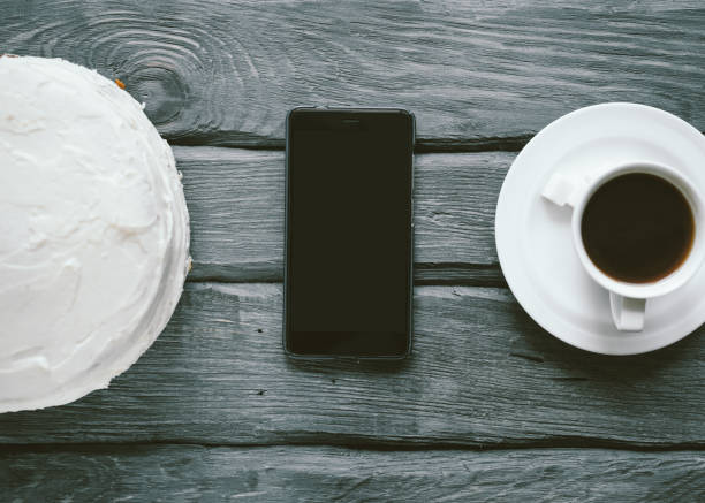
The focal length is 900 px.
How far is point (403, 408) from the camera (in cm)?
54.1
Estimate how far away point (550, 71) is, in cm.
54.0
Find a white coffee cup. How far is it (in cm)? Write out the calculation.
Pixel: (616, 288)
Edges: (593, 170), (659, 295)
Span in pixels = √((659 - 593)² + (295 - 170)²) = 141 px
Real span ≈ 7.5 cm
Depth = focal length · real span / span in pixels = 900 · 7.5 / 141 = 47.9 cm
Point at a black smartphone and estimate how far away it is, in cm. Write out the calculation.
Pixel: (348, 234)
Edges: (346, 356), (350, 109)
Span in pixels = √((350 - 346)² + (356 - 109)²) = 247 px
Real span ≈ 14.7 cm
Depth = focal length · real span / span in pixels = 900 · 14.7 / 247 = 53.6 cm
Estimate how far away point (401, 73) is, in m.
0.54
